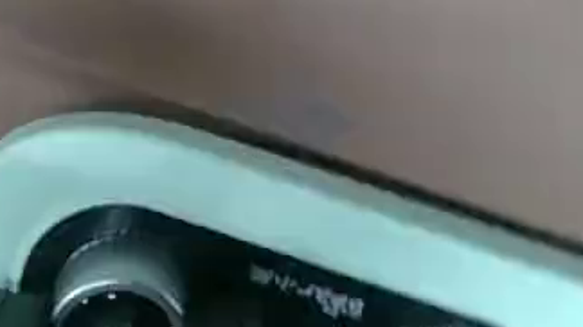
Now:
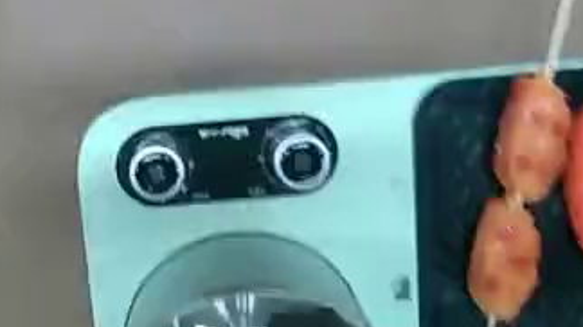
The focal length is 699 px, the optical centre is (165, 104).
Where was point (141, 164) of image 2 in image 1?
[89, 302]
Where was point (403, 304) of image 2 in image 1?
out of view
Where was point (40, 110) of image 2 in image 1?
out of view
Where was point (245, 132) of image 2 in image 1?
[356, 309]
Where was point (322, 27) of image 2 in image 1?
[567, 124]
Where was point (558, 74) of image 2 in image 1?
out of view
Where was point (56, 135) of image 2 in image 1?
out of view
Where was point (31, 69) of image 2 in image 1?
out of view
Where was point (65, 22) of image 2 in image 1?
out of view
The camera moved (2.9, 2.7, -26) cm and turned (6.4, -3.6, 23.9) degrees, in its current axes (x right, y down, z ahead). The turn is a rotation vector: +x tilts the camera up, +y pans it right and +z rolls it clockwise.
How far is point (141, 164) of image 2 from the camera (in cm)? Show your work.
In image 1: (89, 302)
Lens distortion: small
Without the rotation = (89, 302) rotated by (-6.4, 3.6, -23.9) degrees = (236, 392)
Disparity in y = 392 - 164 = 228 px
Pixels from centre = 392 - 104 = 288 px
Depth = (focal length × move down - pixels from centre × move ahead) / disparity = (699 × 2.7 - 288 × (-26)) / 228 = (1887.3 - (-7488)) / 228 = 9375.3 / 228 = 41.1 cm
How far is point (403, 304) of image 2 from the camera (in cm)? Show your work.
In image 1: out of view, so can't triangulate
Depth ≈ 43.4 cm
